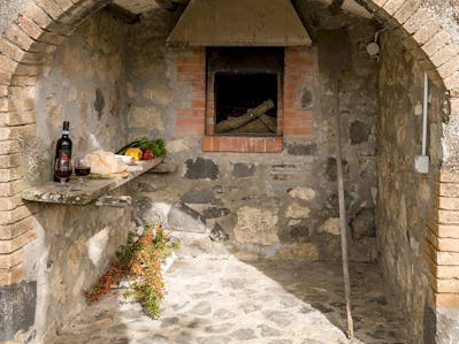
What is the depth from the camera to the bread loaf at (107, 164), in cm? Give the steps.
Edge pixels: (81, 160), (127, 169)
True size across the line of sight ≈ 37.1 cm
Apparent size = sqrt((127 - 81)^2 + (169 - 160)^2) = 47 px
Focal length ≈ 480 px
Depth = focal length * true size / apparent size = 480 * 37.1 / 47 = 378.9 cm
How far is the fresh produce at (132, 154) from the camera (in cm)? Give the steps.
Edge pixels: (124, 153), (142, 153)
True size across the line of sight ≈ 18.0 cm
Apparent size = 142 - 124 = 18 px
Depth = focal length * true size / apparent size = 480 * 18.0 / 18 = 480.0 cm
